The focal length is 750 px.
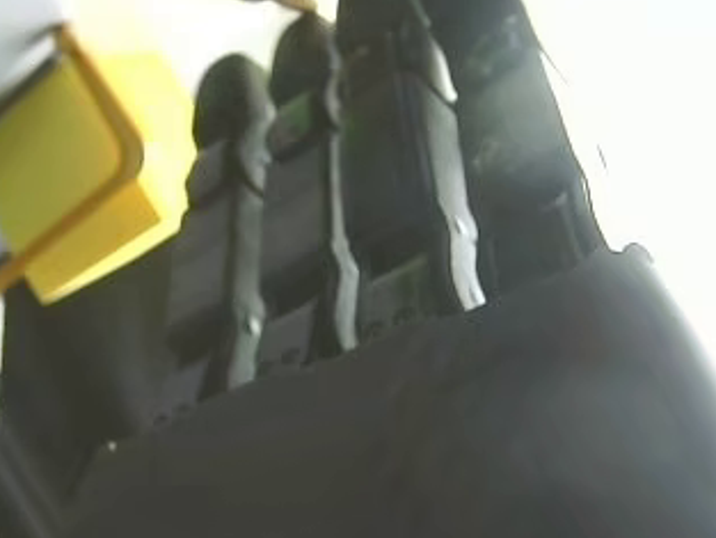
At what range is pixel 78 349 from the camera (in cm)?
95.8

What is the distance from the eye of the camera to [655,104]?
2.291ft

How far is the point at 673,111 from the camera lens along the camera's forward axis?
0.70m

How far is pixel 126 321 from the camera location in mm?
995

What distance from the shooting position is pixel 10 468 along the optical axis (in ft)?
2.87

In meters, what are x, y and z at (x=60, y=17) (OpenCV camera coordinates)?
(-0.140, -0.119, 0.340)

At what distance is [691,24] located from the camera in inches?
26.11

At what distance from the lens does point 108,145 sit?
16.16 inches

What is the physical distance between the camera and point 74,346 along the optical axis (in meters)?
0.96

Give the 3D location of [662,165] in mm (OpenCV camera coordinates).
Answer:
(272, -94, 722)

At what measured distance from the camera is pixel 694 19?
0.66 metres

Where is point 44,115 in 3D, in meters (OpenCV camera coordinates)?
(-0.182, -0.089, 0.417)
